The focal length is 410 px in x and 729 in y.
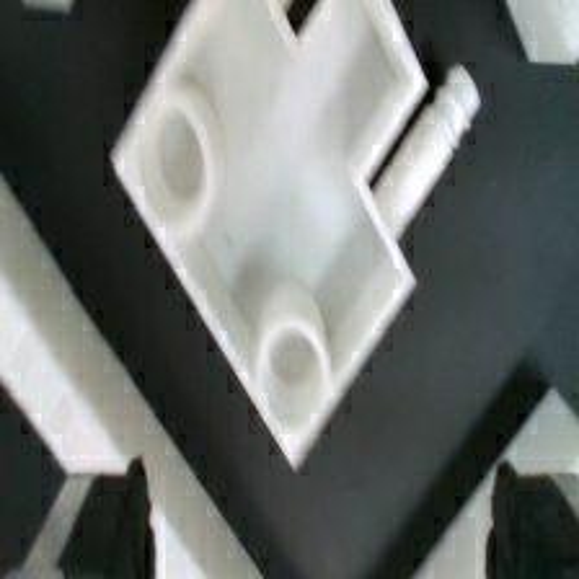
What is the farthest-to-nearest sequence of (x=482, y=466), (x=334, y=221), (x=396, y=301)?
(x=482, y=466)
(x=334, y=221)
(x=396, y=301)

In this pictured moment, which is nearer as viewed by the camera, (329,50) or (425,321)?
(329,50)

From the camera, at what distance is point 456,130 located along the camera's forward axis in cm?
17.0

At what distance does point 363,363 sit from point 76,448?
133 millimetres

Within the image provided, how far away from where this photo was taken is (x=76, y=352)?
18.2 cm

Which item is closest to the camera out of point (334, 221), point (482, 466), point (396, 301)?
point (396, 301)

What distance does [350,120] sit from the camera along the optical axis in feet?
0.602

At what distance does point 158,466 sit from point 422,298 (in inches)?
5.32

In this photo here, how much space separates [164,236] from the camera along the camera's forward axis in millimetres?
165

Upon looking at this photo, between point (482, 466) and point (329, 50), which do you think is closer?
point (329, 50)

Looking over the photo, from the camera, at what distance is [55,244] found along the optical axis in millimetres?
193

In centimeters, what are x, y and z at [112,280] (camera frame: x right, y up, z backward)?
(-8.7, 0.1, -19.7)

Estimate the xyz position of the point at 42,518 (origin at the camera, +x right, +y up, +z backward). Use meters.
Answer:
(-0.133, -0.070, -0.217)

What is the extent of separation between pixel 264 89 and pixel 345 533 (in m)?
0.137

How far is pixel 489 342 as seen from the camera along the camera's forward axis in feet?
0.670

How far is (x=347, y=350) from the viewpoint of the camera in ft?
0.589

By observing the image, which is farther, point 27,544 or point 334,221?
point 27,544

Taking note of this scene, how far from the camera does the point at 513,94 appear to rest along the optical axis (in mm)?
185

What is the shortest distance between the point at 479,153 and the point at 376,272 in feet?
0.184

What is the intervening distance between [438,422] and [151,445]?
0.471 feet

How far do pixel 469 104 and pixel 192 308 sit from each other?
13.5 centimetres

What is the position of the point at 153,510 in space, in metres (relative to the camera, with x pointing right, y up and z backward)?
(-0.063, -0.057, -0.183)

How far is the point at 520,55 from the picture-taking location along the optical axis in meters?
0.182
